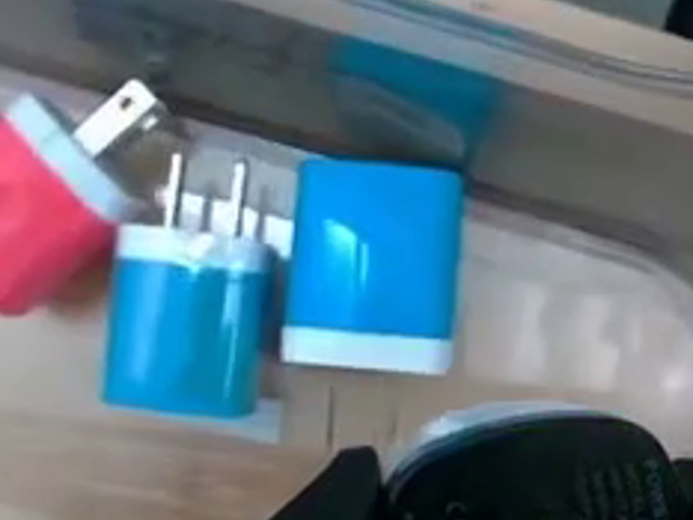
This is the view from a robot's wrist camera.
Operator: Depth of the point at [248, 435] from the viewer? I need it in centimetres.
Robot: 21.4 cm
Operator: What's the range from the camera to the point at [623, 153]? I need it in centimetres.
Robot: 20.0 cm
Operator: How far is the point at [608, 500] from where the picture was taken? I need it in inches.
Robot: 3.6 in
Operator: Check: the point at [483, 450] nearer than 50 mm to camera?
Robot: no
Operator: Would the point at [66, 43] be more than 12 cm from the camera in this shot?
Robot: yes
